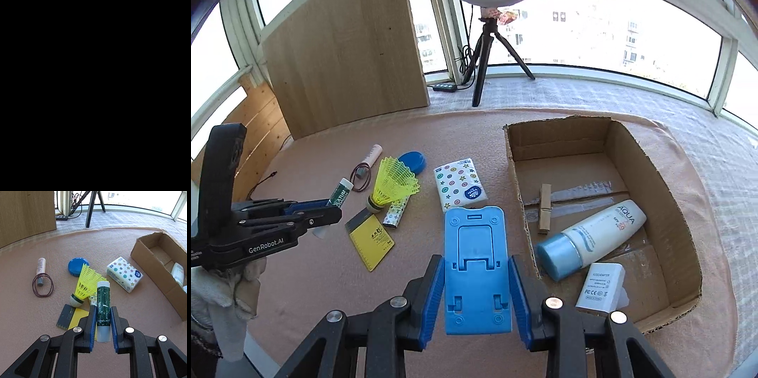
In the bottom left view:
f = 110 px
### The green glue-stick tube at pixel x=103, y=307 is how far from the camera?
~11.6 cm

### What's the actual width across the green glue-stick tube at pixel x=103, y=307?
~1.4 cm

